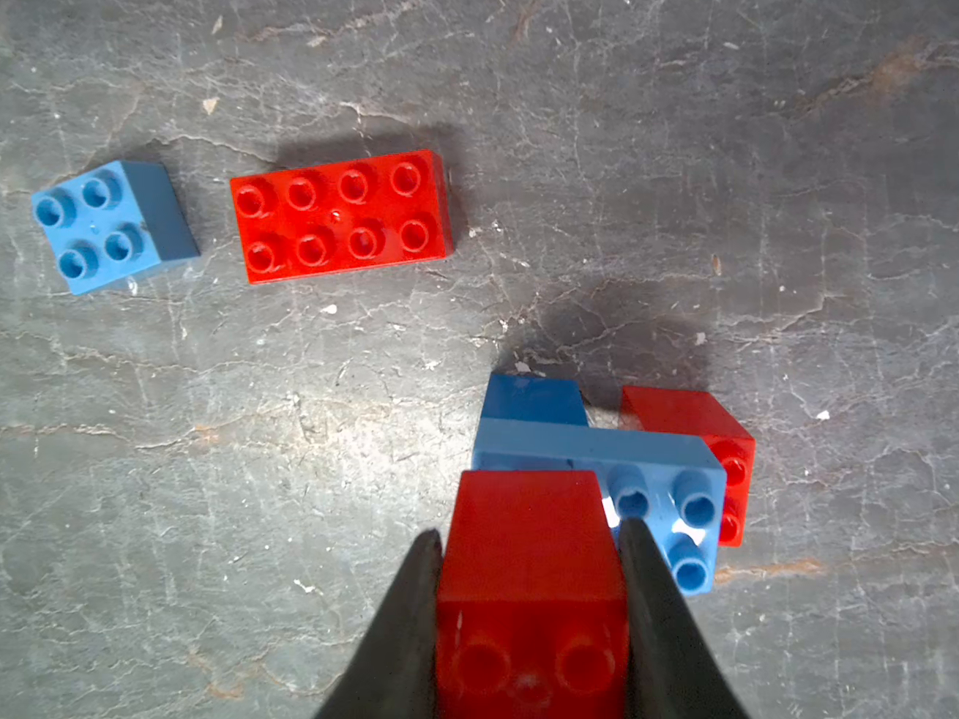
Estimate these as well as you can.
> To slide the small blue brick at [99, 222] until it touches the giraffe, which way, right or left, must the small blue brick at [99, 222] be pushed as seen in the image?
Right
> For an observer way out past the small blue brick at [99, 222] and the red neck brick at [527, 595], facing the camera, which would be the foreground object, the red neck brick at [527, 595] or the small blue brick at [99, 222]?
The small blue brick
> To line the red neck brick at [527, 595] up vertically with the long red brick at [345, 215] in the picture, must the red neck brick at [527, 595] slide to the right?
No
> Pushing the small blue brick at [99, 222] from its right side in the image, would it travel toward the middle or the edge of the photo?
The edge
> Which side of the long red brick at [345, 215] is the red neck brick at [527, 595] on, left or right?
Right
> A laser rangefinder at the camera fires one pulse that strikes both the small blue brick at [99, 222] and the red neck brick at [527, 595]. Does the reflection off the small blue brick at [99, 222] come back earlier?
No
